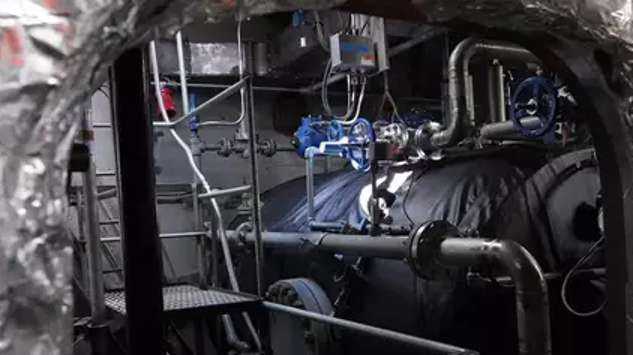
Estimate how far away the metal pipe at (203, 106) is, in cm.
241.6
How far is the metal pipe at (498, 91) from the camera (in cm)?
289.3
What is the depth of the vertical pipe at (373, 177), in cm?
235.7
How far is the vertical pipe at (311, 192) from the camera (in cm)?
300.4
